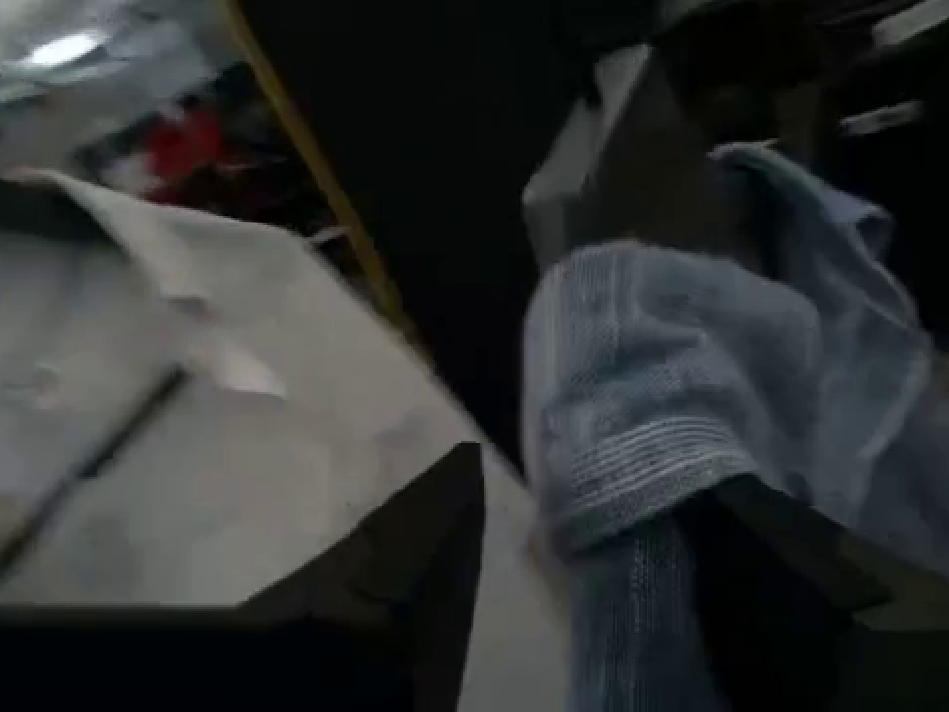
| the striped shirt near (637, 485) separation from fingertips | 0.9 in. |
